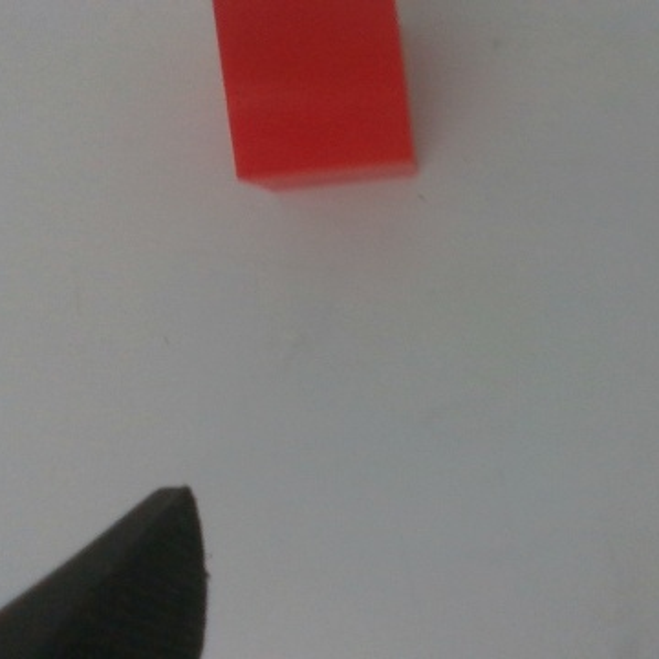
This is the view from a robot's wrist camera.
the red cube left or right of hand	Left
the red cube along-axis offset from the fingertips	14.1 centimetres
